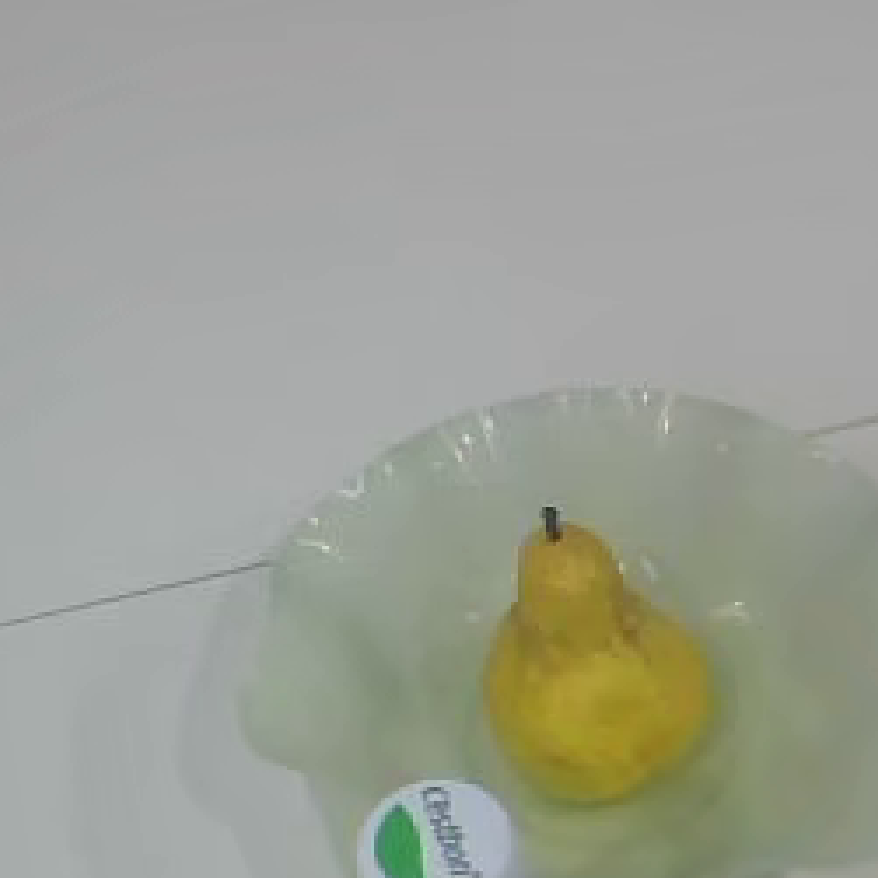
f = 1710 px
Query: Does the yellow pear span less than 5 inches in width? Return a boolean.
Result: true
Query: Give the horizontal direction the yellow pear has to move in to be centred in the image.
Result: left
